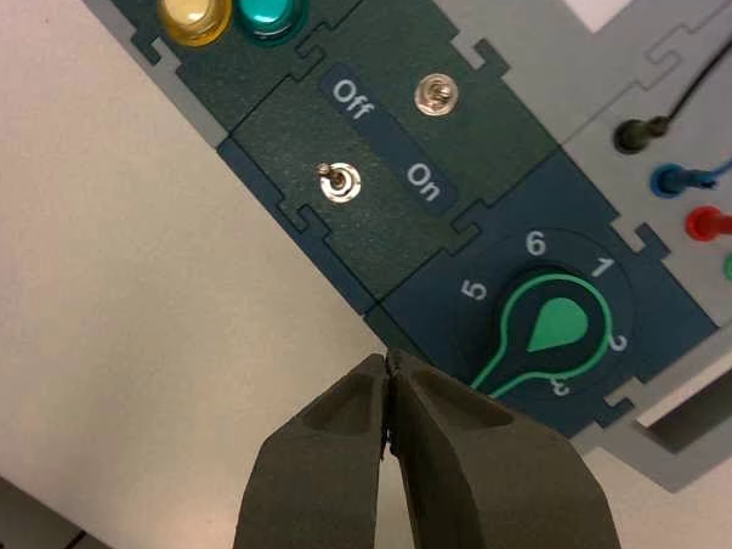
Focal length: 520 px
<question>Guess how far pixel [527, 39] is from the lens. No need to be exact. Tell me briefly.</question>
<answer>Looks like 207 mm.</answer>
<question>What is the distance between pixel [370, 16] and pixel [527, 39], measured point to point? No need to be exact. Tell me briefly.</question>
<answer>It's about 64 mm.</answer>
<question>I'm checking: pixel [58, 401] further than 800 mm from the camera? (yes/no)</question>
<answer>No</answer>
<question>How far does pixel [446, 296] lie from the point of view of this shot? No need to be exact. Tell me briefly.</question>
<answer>I'd say 223 mm.</answer>
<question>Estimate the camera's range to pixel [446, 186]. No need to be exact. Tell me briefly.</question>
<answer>Depth: 217 mm.</answer>
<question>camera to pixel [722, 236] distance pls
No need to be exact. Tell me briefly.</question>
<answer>Maybe 206 mm.</answer>
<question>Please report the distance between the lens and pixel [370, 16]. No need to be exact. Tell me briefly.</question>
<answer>Roughly 213 mm.</answer>
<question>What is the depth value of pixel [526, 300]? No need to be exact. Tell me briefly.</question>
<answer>It's about 199 mm away.</answer>
